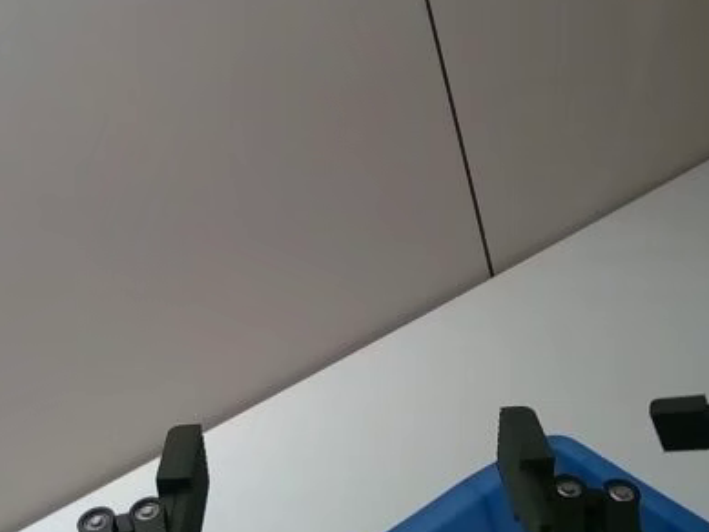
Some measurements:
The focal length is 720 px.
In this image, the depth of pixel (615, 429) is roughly forty-five centimetres.
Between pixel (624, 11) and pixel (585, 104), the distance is ten centimetres.
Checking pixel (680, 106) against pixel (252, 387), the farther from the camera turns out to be pixel (680, 106).
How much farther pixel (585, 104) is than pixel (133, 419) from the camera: fifteen centimetres.
